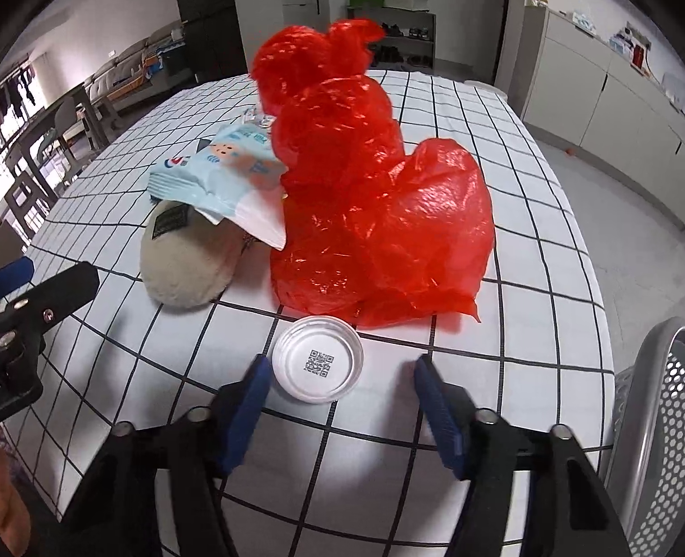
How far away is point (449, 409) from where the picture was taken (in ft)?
0.25

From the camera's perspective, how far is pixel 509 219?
0.17 meters

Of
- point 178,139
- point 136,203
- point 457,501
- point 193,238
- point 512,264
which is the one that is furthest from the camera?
point 178,139

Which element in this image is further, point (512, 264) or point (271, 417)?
point (512, 264)

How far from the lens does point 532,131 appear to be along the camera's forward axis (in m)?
1.14

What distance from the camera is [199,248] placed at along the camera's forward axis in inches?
4.72

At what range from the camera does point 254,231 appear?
10.6cm

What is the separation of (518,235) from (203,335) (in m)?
0.21

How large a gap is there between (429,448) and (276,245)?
107 mm

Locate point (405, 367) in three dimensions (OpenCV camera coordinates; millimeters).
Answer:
(29, 40, 120)

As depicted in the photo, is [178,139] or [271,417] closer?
[271,417]

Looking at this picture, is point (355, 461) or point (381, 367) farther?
point (381, 367)

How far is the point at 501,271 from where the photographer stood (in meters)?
0.15

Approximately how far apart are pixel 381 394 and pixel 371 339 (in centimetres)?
2.7

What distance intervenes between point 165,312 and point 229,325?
4.7cm

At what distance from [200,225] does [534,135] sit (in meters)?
1.75

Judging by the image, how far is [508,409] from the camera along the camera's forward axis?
103 mm

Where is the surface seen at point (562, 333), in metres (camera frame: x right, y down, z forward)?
(0.127, 0.029, 0.121)

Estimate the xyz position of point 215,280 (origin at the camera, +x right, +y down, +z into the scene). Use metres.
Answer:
(-0.064, 0.001, 0.129)

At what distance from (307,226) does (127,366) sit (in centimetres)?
13.3

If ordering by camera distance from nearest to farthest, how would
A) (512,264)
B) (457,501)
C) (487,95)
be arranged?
(457,501), (512,264), (487,95)

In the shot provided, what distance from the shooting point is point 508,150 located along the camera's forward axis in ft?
0.75

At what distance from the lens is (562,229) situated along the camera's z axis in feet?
0.54
